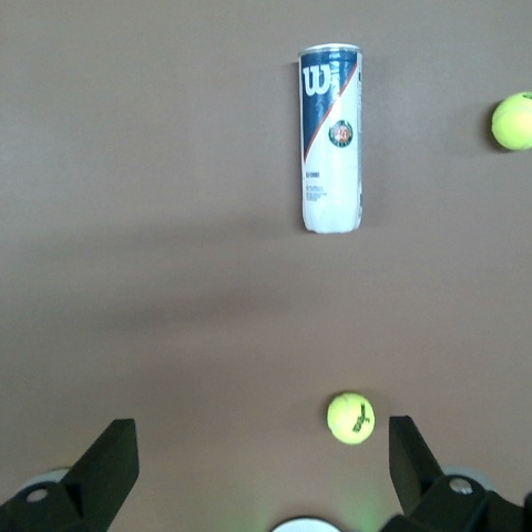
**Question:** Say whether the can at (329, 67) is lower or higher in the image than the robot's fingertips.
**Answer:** In the image, the can at (329, 67) appears higher than the robot's fingertips.

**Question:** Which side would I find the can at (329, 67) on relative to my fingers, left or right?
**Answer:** In this image, the can at (329, 67) sits on the gripper's right.

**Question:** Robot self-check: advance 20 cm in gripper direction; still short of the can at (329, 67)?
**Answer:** yes

